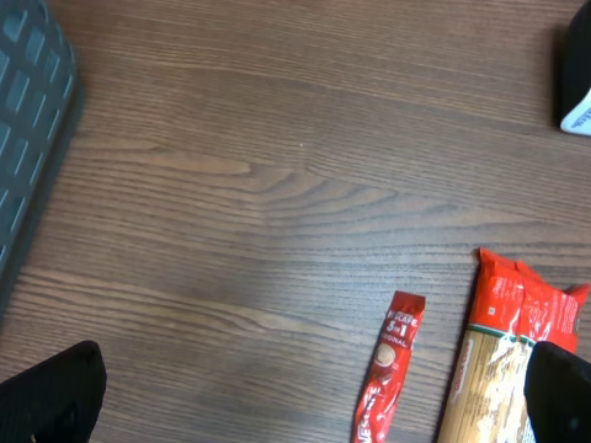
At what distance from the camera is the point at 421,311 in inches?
12.18

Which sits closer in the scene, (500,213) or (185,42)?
(500,213)

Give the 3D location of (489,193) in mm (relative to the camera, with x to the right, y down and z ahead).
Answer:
(176, -25, 354)

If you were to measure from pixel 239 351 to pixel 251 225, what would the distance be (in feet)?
0.338

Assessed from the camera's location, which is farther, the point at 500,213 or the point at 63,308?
the point at 500,213

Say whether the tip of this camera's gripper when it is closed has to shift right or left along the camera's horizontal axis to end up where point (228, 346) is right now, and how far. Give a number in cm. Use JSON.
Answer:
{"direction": "left", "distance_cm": 5.6}

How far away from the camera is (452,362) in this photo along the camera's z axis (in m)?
0.321

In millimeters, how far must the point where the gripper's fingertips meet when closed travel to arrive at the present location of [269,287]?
240

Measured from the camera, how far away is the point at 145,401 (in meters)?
0.311

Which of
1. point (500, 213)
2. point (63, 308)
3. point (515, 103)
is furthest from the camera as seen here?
point (515, 103)

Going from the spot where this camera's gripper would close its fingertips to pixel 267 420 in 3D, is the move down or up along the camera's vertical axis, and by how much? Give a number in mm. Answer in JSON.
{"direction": "down", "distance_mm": 120}

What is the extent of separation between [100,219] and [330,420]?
9.85 inches

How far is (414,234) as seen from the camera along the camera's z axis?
34.5cm

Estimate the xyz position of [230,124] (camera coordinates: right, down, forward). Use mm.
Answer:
(-58, -87, 364)

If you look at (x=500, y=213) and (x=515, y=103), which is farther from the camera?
(x=515, y=103)

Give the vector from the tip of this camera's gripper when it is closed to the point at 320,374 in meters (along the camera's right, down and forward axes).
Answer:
(0.018, 0.088, 0.223)

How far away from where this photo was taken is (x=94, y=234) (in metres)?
0.340

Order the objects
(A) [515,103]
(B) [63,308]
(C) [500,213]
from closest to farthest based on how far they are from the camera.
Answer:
(B) [63,308], (C) [500,213], (A) [515,103]

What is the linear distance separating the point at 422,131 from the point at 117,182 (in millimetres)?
277

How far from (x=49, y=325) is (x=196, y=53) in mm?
268

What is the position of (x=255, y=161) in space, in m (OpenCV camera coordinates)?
(-0.035, -0.053, 0.357)

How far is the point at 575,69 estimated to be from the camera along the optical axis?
350mm

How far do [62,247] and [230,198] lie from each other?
5.68 inches

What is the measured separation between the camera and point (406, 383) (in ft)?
1.041

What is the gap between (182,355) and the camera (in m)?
0.320

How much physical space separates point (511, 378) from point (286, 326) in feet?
0.819

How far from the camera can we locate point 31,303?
1.071 ft
